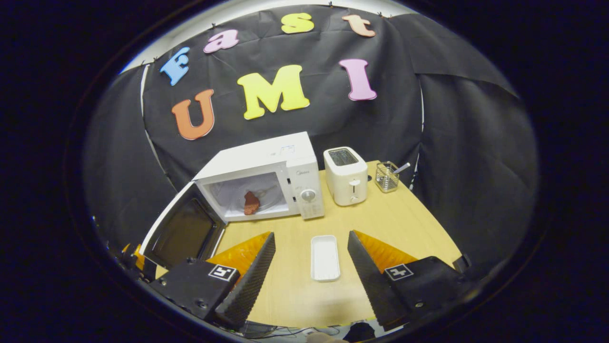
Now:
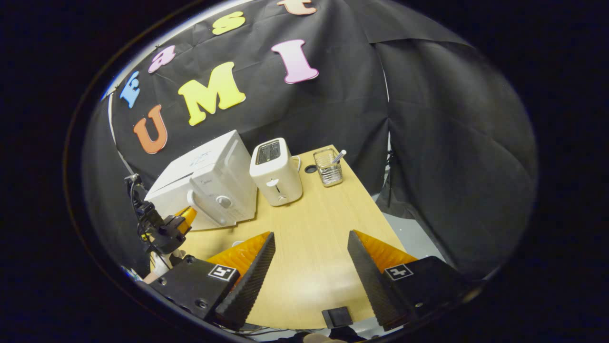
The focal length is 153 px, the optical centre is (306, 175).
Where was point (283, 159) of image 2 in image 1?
[364, 164]
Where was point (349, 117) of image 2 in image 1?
[391, 137]
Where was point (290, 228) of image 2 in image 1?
[363, 225]
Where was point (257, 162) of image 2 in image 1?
[335, 163]
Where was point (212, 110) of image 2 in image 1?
[273, 109]
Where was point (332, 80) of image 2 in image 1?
[383, 102]
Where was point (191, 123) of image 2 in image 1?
[246, 116]
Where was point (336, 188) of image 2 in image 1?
[392, 194]
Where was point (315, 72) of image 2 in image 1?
[374, 94]
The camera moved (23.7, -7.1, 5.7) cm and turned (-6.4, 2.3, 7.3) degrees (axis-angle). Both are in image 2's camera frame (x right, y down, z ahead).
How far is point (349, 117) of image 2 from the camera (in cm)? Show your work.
Match in image 1: (391, 137)
Lens distortion: too large to triangulate
Depth ≈ 80.3 cm
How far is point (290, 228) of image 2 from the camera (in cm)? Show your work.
Match in image 1: (363, 225)
Lens distortion: too large to triangulate
Depth ≈ 43.4 cm
